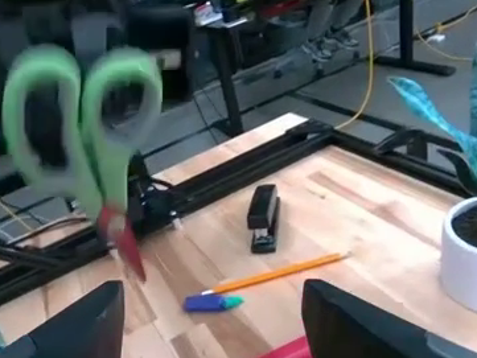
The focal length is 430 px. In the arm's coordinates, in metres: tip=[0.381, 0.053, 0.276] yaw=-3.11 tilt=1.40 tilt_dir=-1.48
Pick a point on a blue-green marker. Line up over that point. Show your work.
Blue-green marker: pixel (209, 300)
Going straight down, the gripper lands: below the picture
Gap right in the picture ≈ -0.059 m
Gap up in the picture ≈ 0.301 m
Picture right, in the arm's axes = (cos(yaw), sin(yaw)) = (cos(-3.11), sin(-3.11)) = (-1.000, -0.032)
Picture up, in the arm's axes = (-sin(yaw), cos(yaw)) = (0.032, -1.000)
Move = gap right · picture right + gap up · picture up = -0.059 · (-1.000, -0.032) + 0.301 · (0.032, -1.000) = (0.069, -0.299) m
Goal = tip + move = (0.381, 0.053) + (0.069, -0.299) = (0.450, -0.246) m
Length of the move = √(0.069² + (-0.299)²) = 0.307 m
Lined up before the move (within 0.02 m)? 0.307 ≥ 0.02, so no
